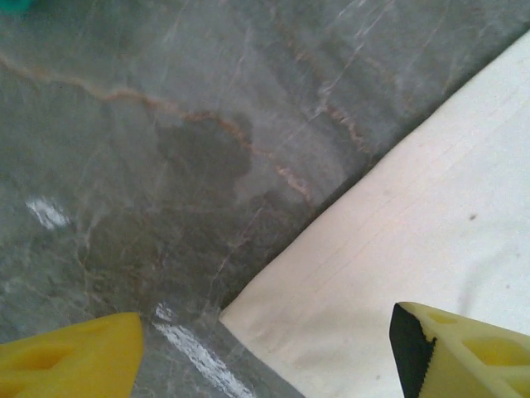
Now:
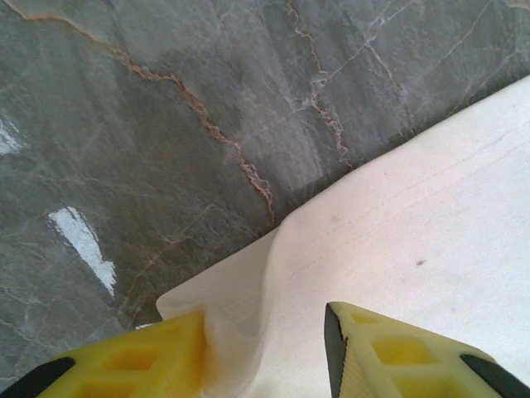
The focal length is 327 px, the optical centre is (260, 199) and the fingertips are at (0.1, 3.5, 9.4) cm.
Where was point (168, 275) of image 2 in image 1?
[237, 275]
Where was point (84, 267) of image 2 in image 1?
[170, 279]
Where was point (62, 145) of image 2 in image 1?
[140, 184]
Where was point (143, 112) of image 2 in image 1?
[195, 145]
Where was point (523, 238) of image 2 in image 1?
out of view
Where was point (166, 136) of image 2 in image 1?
[214, 160]
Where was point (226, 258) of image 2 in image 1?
[282, 251]
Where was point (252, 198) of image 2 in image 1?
[292, 196]
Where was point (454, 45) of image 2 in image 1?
[431, 33]
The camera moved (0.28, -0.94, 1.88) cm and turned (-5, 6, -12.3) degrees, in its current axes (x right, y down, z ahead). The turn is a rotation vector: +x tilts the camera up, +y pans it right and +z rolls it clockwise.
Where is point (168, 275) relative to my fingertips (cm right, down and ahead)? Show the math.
Same point in image 1: (237, 275)
Lens distortion: small
With the camera's turn undone = (237, 275) rotated by (5, -6, 12.3) degrees = (190, 236)
Disparity in y = 236 - 275 = -39 px
Pixels from centre = 236 - 199 = 37 px
Depth = (focal length * move down - pixels from centre * move ahead) / disparity = (327 * (-0.94) - 37 * 1.88) / (-39) = (-307.38 - 69.56) / (-39) = -376.94 / (-39) = 9.7 cm
Right of the camera = (x - centre x) * depth / focal length = (168 - 260) * 9.7 / 327 = -2.7 cm
Down from the camera = (y - centre y) * depth / focal length = (275 - 199) * 9.7 / 327 = 2.3 cm
Offset = (right, down, depth) - fingertips = (-2.7, 2.3, 9.7) - (0.1, 3.5, 9.4) = (-2.8, -1.2, 0.3) cm
If I closed now, would that point be between the fingertips? maybe
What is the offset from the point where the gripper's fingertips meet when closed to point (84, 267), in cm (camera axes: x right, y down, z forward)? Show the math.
Same point in image 1: (170, 279)
Lens distortion: small
With the camera's turn undone = (170, 279) rotated by (5, -6, 12.3) degrees = (121, 227)
Disparity in y = 227 - 267 = -40 px
Pixels from centre = 227 - 199 = 28 px
Depth = (focal length * move down - pixels from centre * move ahead) / disparity = (327 * (-0.94) - 28 * 1.88) / (-40) = (-307.38 - 52.64) / (-40) = -360.02 / (-40) = 9.0 cm
Right of the camera = (x - centre x) * depth / focal length = (84 - 260) * 9.0 / 327 = -4.8 cm
Down from the camera = (y - centre y) * depth / focal length = (267 - 199) * 9.0 / 327 = 1.9 cm
Offset = (right, down, depth) - fingertips = (-4.8, 1.9, 9.0) - (0.1, 3.5, 9.4) = (-4.9, -1.6, -0.4) cm
If I closed now, would that point be between the fingertips? no
